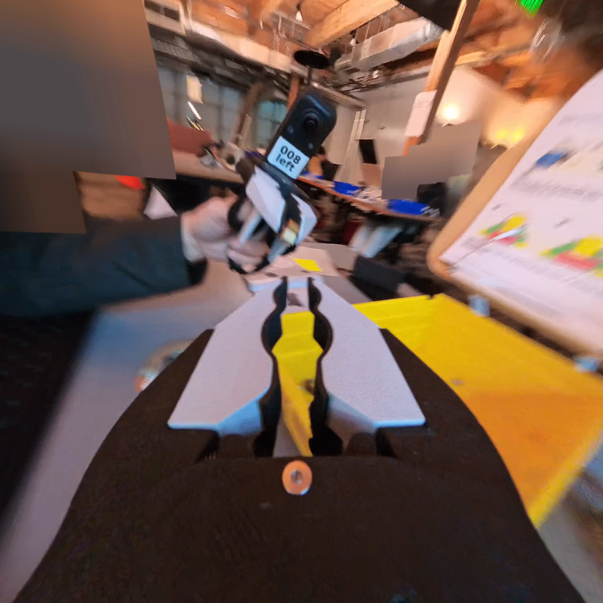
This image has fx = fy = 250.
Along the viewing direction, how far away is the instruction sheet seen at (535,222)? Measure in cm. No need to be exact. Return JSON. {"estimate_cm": 34}
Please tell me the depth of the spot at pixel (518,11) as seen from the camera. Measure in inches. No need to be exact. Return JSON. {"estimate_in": 112}
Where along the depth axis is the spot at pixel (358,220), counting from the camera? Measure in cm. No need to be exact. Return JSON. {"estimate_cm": 340}
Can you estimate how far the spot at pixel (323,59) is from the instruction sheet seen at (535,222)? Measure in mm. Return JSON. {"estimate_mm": 3357}
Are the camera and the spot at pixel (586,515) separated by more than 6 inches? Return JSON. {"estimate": true}
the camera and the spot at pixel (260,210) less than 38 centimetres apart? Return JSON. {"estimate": true}
